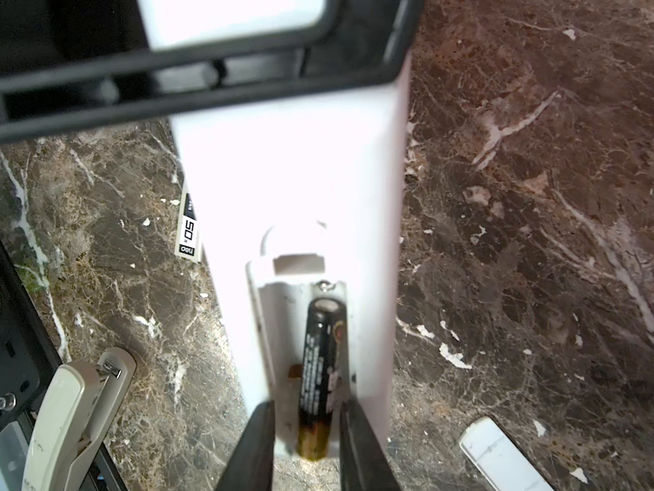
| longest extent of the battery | 4 cm |
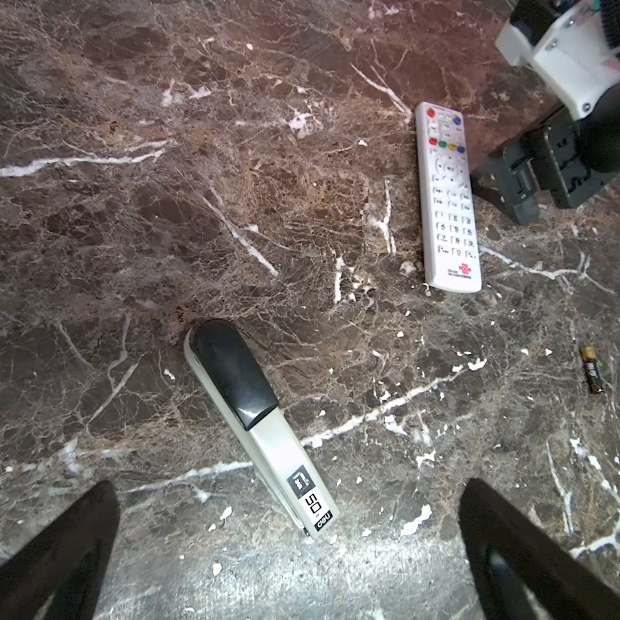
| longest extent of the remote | 19 cm |
